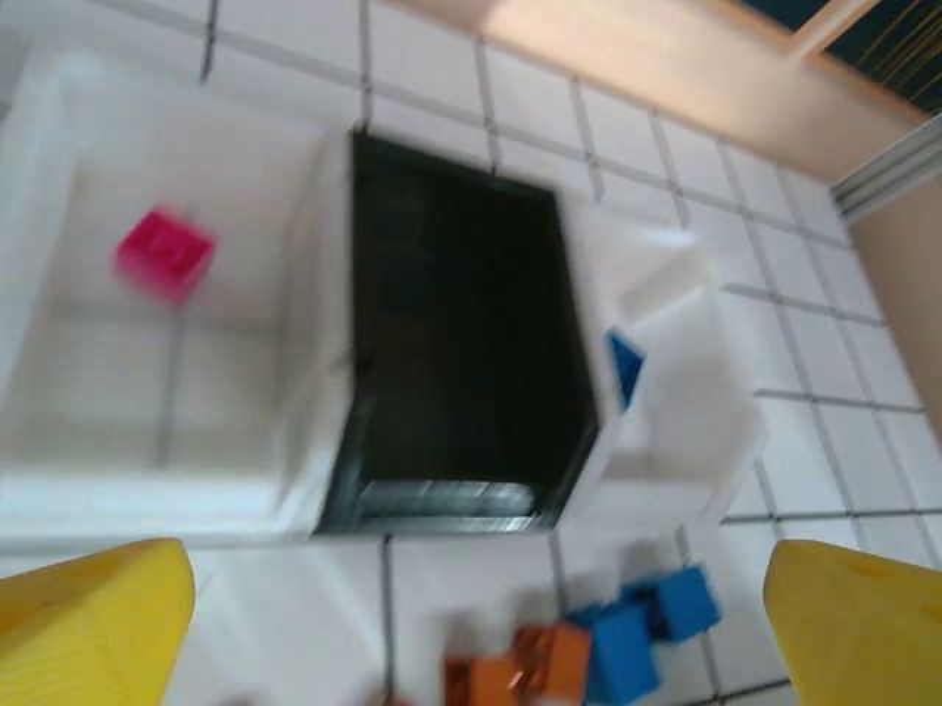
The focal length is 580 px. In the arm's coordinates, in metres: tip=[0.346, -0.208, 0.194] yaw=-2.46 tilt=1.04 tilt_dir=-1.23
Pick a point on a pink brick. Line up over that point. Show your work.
Pink brick: at (165, 256)
Going straight down, the gripper lands at: (247, 627)
Offset right in the image ≈ -0.066 m
Offset up in the image ≈ 0.149 m
Image right, in the arm's axes = (cos(yaw), sin(yaw)) = (cos(-2.46), sin(-2.46)) = (-0.777, -0.630)
Image up, in the arm's axes = (-sin(yaw), cos(yaw)) = (0.630, -0.777)
Move = offset right × image right + offset up × image up = -0.066 × (-0.777, -0.630) + 0.149 × (0.630, -0.777) = (0.145, -0.074) m
New position = tip + move = (0.346, -0.208) + (0.145, -0.074) = (0.491, -0.282) m
Length of the move = √(0.145² + (-0.074)²) = 0.163 m
Lined up before moving (within 0.02 m)? 0.163 ≥ 0.02, so no
